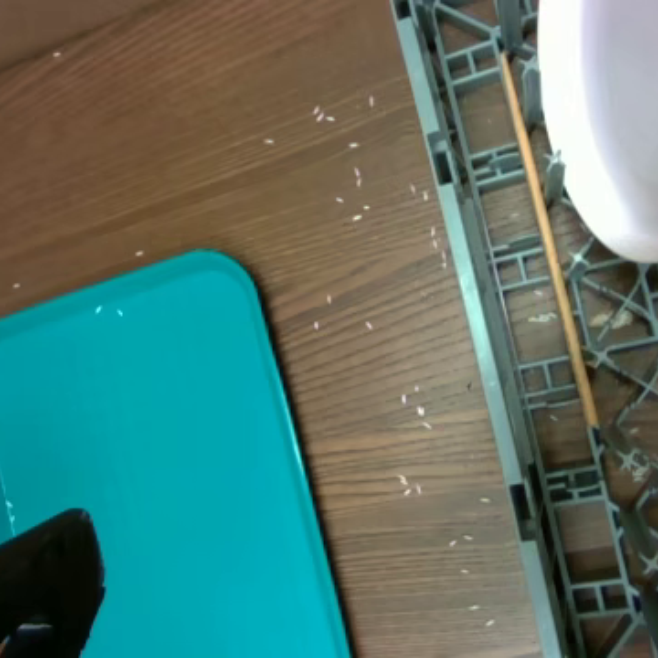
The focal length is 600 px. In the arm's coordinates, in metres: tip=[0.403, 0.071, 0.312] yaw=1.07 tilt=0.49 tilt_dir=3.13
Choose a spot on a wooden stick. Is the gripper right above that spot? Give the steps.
Wooden stick: at (505, 64)
Going straight down, the gripper lands at: (486, 397)
Gap right in the image ≈ 0.005 m
Gap up in the image ≈ 0.205 m
Image right, in the arm's axes = (cos(yaw), sin(yaw)) = (cos(1.07), sin(1.07)) = (0.480, 0.877)
Image up, in the arm's axes = (-sin(yaw), cos(yaw)) = (-0.877, 0.480)
Move = gap right · image right + gap up · image up = 0.005 · (0.480, 0.877) + 0.205 · (-0.877, 0.480) = (-0.177, 0.103) m
New position = tip + move = (0.403, 0.071) + (-0.177, 0.103) = (0.226, 0.174) m
Distance to move = √((-0.177)² + 0.103²) = 0.205 m
Lined up (within 0.02 m)? 0.205 ≥ 0.02, so no
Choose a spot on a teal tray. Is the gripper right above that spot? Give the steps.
Teal tray: at (123, 403)
Going straight down, the gripper lands at: (486, 397)
Gap right in the image ≈ -0.300 m
Gap up in the image ≈ -0.026 m
Image right, in the arm's axes = (cos(yaw), sin(yaw)) = (cos(1.07), sin(1.07)) = (0.480, 0.877)
Image up, in the arm's axes = (-sin(yaw), cos(yaw)) = (-0.877, 0.480)
Move = gap right · image right + gap up · image up = -0.300 · (0.480, 0.877) + (-0.026) · (-0.877, 0.480) = (-0.121, -0.276) m
New position = tip + move = (0.403, 0.071) + (-0.121, -0.276) = (0.282, -0.205) m
Distance to move = √((-0.121)² + (-0.276)²) = 0.301 m
Lined up (within 0.02 m)? 0.301 ≥ 0.02, so no
